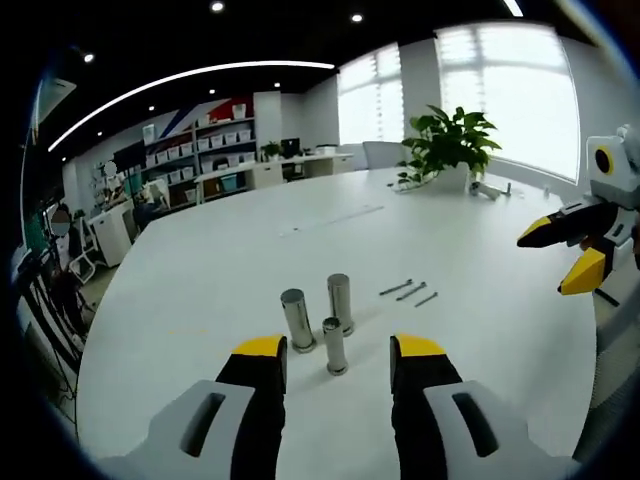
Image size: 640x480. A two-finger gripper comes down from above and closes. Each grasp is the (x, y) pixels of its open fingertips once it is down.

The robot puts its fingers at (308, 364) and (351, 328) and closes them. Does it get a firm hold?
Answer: Yes

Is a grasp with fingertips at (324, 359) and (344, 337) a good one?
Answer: Yes

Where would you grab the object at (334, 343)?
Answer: [[312, 350], [356, 346]]

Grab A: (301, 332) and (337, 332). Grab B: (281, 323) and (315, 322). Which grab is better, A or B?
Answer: B

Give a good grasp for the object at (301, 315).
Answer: [[276, 326], [320, 317]]

